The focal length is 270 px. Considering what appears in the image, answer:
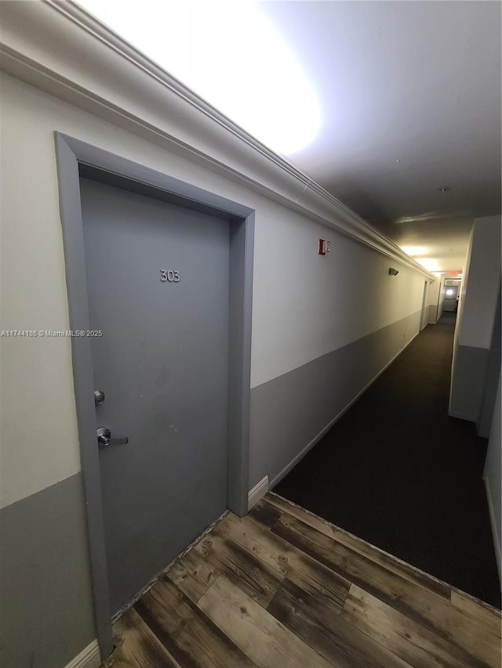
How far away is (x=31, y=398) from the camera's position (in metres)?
0.84

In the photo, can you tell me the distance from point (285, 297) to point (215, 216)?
31.3 inches

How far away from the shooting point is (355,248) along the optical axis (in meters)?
3.21

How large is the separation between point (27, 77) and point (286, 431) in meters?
2.38

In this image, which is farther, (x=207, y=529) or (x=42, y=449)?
(x=207, y=529)

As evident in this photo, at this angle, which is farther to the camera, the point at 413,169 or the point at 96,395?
the point at 413,169

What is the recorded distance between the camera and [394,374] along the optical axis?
527 cm

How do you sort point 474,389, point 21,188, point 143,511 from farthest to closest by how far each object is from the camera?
1. point 474,389
2. point 143,511
3. point 21,188

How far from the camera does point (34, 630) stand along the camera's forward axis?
0.92 metres

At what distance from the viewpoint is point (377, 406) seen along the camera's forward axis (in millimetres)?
3852

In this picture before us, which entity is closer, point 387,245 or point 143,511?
point 143,511

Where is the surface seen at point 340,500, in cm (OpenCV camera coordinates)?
(70, 131, 211)

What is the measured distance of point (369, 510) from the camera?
2.02 metres

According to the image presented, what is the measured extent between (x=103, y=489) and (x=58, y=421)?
506 mm

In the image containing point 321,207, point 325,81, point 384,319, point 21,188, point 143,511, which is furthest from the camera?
point 384,319

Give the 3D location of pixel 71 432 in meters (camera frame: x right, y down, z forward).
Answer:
(-0.63, 0.35, 0.94)

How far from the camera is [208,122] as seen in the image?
108 cm

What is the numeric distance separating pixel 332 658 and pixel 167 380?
144 centimetres

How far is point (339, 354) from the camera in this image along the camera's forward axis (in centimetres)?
318

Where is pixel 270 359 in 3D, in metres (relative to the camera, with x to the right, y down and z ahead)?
(0.14, 0.19, 1.96)

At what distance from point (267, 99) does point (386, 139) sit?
72 centimetres

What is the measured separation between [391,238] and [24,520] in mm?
5141

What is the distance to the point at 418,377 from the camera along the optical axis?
5086mm
